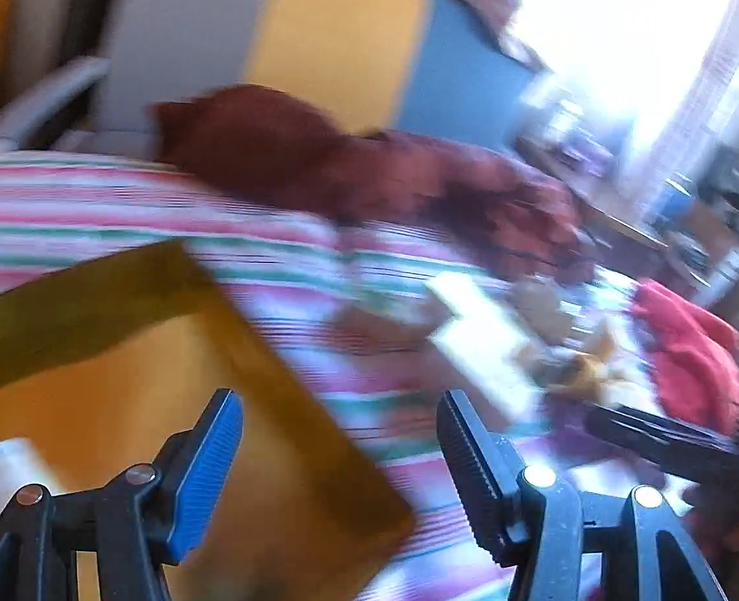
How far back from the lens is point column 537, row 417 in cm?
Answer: 38.1
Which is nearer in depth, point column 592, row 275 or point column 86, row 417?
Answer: point column 86, row 417
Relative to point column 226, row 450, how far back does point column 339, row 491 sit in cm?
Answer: 15.8
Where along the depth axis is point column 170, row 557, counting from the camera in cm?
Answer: 5.6
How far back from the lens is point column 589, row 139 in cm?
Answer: 132.6
